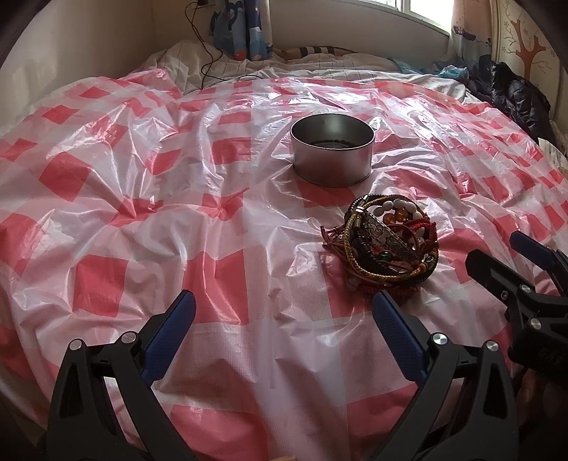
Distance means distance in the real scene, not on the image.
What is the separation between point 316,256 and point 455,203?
0.602 feet

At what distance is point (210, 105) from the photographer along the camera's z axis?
37.0cm

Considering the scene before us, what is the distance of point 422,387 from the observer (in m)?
0.04

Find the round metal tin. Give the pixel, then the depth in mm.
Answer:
(332, 154), 200 mm

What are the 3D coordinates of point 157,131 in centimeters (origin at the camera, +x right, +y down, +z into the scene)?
(-21.3, -16.9, 30.1)

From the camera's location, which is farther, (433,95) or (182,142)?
(433,95)

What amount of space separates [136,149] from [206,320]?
270 mm

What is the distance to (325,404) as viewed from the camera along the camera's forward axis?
8.7cm

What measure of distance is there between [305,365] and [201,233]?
12.2 centimetres

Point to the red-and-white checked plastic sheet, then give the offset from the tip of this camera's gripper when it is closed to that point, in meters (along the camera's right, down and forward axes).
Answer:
(142, 213), offset (-0.160, -0.055, 0.084)

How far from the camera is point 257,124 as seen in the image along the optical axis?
1.042 ft

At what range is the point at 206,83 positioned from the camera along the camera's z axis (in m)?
0.63

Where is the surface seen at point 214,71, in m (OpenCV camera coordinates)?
(-0.256, -0.601, 0.637)

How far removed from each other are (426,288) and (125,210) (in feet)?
0.99

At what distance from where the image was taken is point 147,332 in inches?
2.71

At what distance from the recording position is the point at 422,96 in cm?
51.0

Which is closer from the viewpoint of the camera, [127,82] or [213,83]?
[127,82]

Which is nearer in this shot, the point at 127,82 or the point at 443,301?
the point at 443,301

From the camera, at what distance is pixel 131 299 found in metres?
0.13
